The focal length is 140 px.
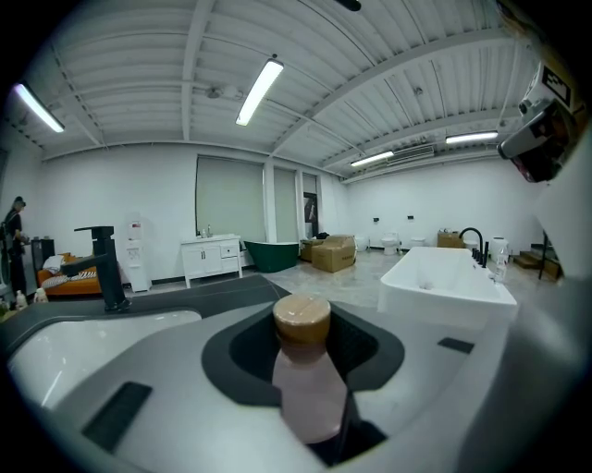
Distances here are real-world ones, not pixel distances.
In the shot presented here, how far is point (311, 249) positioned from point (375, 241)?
2.599 meters

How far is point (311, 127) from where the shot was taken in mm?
2324

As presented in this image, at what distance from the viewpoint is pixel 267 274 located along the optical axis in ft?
8.437

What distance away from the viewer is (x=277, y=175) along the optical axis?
3.478 metres

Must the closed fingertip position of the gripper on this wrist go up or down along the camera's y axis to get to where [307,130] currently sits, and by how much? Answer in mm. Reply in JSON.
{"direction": "up", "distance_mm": 2166}

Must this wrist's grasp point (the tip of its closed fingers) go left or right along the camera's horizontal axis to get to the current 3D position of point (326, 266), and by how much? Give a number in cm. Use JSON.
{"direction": "right", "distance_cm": 51.6}

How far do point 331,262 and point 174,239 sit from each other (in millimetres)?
2959

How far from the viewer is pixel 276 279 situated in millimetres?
2333

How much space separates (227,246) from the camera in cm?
225.5

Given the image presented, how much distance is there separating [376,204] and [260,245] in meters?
3.918

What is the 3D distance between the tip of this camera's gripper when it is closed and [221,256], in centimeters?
249.0

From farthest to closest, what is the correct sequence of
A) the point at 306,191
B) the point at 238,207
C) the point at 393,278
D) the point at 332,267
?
the point at 306,191 → the point at 238,207 → the point at 332,267 → the point at 393,278

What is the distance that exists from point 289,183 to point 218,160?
72.93 inches

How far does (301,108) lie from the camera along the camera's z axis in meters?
1.850

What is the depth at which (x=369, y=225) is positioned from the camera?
14.769 ft

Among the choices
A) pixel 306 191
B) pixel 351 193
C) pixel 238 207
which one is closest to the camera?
pixel 238 207

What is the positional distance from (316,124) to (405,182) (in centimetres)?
322.8

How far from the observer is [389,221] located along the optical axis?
3955mm

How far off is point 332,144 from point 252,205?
2.414 meters

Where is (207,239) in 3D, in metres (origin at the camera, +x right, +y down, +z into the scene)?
(-1.486, 0.079, 2.055)

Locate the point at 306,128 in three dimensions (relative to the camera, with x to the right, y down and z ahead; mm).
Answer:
(160, -2115, 2390)

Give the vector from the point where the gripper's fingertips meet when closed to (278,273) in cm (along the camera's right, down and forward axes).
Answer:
(-38.4, 69.5, 249.6)

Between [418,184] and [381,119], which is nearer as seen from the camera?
[381,119]

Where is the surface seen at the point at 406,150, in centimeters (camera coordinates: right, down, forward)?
(264.6, -208.9, 261.4)

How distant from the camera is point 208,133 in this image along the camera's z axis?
6.958 ft

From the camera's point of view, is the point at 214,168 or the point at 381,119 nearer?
the point at 381,119

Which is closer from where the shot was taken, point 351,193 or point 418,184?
point 418,184
